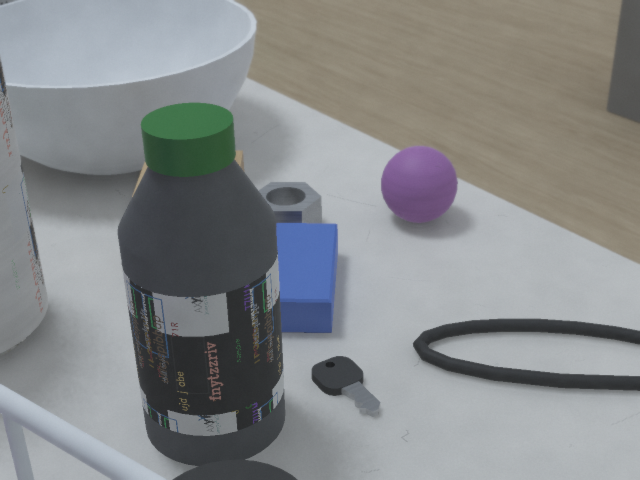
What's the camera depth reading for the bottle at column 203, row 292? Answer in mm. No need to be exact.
Estimated at 315 mm.
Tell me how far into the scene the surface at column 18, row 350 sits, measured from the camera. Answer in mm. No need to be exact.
It's about 417 mm away.
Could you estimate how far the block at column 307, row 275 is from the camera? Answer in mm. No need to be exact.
Approximately 431 mm.
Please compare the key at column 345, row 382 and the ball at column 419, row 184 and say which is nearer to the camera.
The key is closest.
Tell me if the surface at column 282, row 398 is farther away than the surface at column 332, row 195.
no
